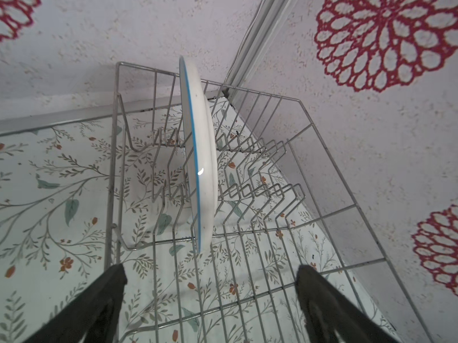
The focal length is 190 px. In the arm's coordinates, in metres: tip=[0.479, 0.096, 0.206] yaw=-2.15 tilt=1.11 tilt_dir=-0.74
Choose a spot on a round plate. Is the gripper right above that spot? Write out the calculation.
Round plate: pixel (203, 149)
Where the gripper would land: (163, 298)
Error right in the image ≈ -0.005 m, ignoring height (the point only appears right of the landing spot because of the viewpoint)
Error up in the image ≈ 0.074 m
Image right, in the arm's axes = (cos(yaw), sin(yaw)) = (cos(-2.15), sin(-2.15)) = (-0.547, -0.837)
Image up, in the arm's axes = (-sin(yaw), cos(yaw)) = (0.837, -0.547)
Move = error right * image right + error up * image up = -0.005 * (-0.547, -0.837) + 0.074 * (0.837, -0.547) = (0.065, -0.036) m
New position = tip + move = (0.479, 0.096) + (0.065, -0.036) = (0.544, 0.060) m
Distance to move = sqrt(0.065^2 + (-0.036)^2) = 0.074 m
Lined up (within 0.02 m)? 0.074 >= 0.02, so no
